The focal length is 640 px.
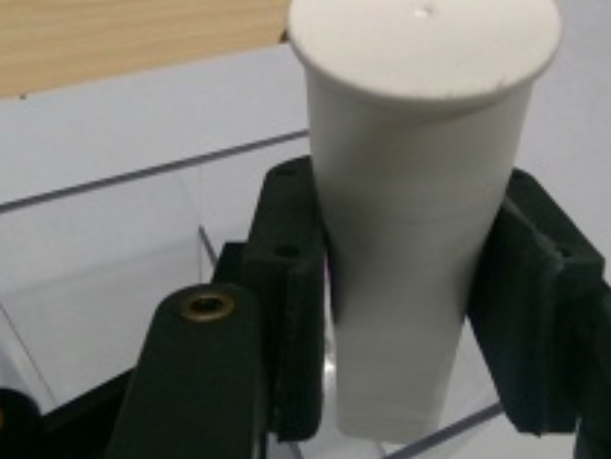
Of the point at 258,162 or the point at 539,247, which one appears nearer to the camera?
the point at 539,247

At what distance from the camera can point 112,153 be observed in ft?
0.812

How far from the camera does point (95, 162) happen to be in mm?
244

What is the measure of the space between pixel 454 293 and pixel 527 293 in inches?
0.59

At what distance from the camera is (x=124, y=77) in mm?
270

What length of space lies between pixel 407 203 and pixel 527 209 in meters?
0.021

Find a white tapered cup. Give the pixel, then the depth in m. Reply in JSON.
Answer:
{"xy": [419, 150], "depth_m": 0.073}

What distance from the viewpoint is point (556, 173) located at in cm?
26.6

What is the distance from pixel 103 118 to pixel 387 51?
208mm

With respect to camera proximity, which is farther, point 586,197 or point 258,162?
point 586,197

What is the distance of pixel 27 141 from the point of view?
9.69 inches

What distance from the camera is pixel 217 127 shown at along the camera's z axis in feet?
0.855

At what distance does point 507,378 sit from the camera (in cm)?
8.9

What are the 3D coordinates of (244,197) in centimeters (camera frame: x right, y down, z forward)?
(-1.3, -0.7, 13.5)

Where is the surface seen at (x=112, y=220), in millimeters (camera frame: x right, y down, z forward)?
(-36, -2, 124)

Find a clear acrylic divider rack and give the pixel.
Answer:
(83, 282)

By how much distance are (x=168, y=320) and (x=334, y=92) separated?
0.102ft

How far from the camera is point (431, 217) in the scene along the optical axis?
0.081 metres

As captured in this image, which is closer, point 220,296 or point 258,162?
point 220,296
